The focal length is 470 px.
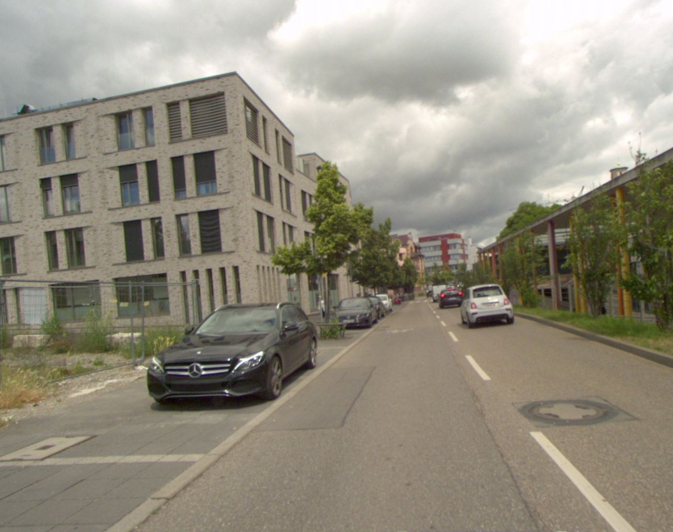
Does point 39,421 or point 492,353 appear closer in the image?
point 39,421

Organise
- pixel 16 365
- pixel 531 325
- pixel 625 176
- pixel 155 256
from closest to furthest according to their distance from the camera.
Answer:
pixel 16 365
pixel 531 325
pixel 625 176
pixel 155 256

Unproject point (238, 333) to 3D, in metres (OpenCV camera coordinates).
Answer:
(-1.79, 1.31, 9.28)

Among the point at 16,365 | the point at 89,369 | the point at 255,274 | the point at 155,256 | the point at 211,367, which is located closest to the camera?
the point at 211,367

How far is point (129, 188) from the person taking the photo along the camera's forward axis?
31.1 m

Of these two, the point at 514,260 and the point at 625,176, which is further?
the point at 514,260

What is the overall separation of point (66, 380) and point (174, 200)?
20.5 meters

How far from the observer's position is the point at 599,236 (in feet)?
41.7

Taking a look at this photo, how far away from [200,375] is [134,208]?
26.4 metres

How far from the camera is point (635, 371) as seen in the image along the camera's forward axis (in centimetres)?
740

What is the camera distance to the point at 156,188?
30.5 meters

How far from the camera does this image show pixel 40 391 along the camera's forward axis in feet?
27.1

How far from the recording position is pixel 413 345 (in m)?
13.9

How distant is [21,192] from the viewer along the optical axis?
111ft

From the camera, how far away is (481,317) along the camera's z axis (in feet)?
49.3

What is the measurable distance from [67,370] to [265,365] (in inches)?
289

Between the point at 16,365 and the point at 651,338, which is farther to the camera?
the point at 16,365

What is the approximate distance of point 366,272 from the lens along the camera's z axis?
33.9 meters

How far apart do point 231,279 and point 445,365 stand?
2003cm

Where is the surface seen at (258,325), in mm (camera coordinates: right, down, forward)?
(-1560, 1280, 10159)

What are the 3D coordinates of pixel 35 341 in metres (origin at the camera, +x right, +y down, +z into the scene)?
(-8.76, 2.32, 15.33)

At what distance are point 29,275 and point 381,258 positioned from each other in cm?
2282

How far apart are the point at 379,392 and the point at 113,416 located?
4029 millimetres
